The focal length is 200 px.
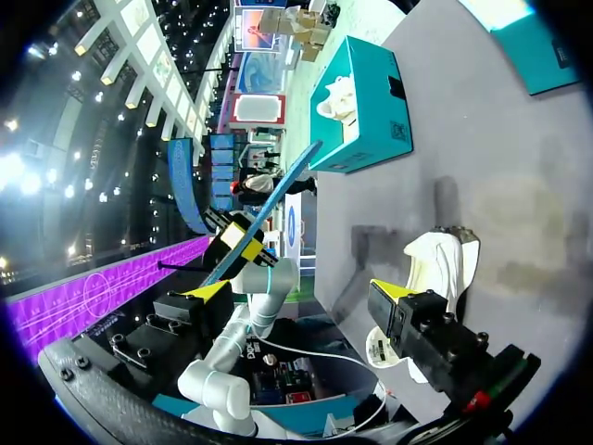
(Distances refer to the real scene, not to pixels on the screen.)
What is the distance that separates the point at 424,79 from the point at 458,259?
1.174ft

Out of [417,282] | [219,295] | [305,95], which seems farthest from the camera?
[305,95]

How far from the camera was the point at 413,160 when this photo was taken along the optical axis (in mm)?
362

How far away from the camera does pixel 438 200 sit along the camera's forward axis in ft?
0.976

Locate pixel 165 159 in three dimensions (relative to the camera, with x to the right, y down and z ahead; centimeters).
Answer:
(-528.8, -207.5, 615.7)

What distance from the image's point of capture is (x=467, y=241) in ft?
0.752

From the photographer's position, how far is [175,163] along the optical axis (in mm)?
6204

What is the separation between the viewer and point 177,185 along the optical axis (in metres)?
6.469

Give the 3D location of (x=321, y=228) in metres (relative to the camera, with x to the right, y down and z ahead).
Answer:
(0.104, 0.079, 1.003)

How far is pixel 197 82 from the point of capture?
5.987 m

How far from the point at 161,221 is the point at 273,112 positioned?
618.8 cm

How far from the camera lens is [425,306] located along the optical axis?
0.061 meters

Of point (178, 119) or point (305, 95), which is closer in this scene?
point (305, 95)

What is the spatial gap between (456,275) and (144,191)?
25.615 feet

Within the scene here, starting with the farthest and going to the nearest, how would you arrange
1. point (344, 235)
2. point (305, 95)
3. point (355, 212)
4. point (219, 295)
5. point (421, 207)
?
point (305, 95), point (344, 235), point (355, 212), point (421, 207), point (219, 295)

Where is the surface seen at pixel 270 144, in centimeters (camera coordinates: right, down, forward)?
(-121.5, -272.9, 739.8)

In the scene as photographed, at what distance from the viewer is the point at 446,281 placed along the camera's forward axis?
196 millimetres

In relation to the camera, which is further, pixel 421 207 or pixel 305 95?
pixel 305 95

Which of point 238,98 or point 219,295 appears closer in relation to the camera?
point 219,295

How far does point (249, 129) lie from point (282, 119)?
1318mm

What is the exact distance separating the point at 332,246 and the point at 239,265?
23.42 inches

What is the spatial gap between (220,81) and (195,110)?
5.538ft

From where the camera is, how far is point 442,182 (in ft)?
0.940
